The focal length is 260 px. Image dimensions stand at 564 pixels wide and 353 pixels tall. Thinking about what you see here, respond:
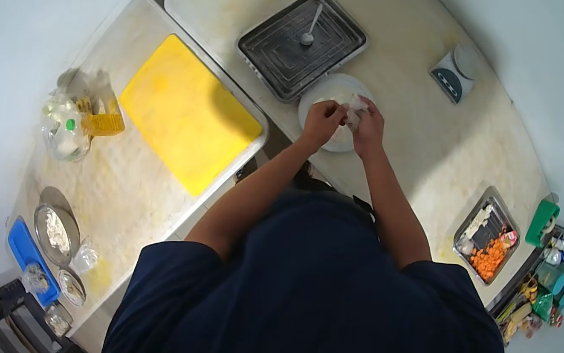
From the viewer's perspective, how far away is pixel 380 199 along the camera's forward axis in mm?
502

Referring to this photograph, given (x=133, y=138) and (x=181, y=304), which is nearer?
(x=181, y=304)

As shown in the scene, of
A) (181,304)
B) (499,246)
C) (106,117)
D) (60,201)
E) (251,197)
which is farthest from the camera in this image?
(60,201)

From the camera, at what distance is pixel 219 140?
73.8 cm

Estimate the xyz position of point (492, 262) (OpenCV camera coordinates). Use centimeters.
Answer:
(83.0, 35.5, 74.6)

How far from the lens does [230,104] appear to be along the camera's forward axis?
0.721 meters

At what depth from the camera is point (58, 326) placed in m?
1.002

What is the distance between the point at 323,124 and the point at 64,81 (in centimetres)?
97.2

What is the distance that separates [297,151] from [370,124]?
17.7 centimetres

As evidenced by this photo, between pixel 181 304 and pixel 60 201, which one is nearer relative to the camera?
pixel 181 304

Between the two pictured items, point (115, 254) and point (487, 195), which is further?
point (115, 254)

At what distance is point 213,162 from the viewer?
0.753 m

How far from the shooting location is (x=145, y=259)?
344 millimetres

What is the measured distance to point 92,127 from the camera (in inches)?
24.10

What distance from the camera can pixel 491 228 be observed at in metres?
0.752

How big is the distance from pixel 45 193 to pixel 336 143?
1.249 meters

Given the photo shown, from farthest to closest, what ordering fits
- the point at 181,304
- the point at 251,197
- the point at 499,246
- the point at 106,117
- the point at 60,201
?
the point at 60,201, the point at 499,246, the point at 106,117, the point at 251,197, the point at 181,304

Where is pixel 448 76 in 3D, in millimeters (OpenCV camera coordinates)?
(548, -317, 686)

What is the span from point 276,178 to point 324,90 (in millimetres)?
351

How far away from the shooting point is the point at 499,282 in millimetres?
756

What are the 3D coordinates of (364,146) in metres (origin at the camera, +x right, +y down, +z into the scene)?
(0.183, -0.065, 0.561)

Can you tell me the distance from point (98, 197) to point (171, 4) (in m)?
0.751

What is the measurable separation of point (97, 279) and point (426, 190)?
1.340 meters
